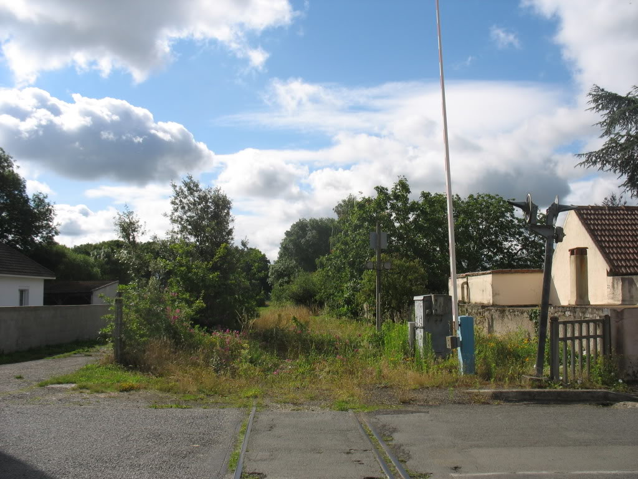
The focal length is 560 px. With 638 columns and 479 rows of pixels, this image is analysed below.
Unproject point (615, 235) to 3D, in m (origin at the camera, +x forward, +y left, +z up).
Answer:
(17.86, -9.48, 0.13)

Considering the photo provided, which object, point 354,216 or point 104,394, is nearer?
point 104,394

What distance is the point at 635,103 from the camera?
27.3m

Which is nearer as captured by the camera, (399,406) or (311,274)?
(399,406)

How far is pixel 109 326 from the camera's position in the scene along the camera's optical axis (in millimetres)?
12914

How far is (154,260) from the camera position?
19156 mm

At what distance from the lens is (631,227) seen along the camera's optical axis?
18.2 meters

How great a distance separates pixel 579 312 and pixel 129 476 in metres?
11.2

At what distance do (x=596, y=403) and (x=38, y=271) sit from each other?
96.9ft

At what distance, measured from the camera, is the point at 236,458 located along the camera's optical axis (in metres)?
5.82

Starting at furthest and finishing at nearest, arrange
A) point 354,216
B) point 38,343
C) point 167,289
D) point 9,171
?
point 9,171
point 354,216
point 38,343
point 167,289

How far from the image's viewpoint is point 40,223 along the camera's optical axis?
3984 cm

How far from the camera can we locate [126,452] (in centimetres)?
595

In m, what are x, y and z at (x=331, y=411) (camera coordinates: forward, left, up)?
(8.05, -0.18, -2.48)

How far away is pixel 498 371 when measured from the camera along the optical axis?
10.2 meters

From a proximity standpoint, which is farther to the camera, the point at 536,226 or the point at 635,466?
the point at 536,226

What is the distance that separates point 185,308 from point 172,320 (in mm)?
828

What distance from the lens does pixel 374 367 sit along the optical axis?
36.4 ft

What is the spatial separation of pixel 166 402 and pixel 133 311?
435 centimetres

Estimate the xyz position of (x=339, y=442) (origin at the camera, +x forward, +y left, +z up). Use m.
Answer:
(6.45, -0.23, -2.34)

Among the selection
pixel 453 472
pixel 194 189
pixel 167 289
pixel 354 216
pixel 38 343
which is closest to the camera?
pixel 453 472

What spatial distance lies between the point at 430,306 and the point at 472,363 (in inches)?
70.8

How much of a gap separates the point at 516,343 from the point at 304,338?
5.49m
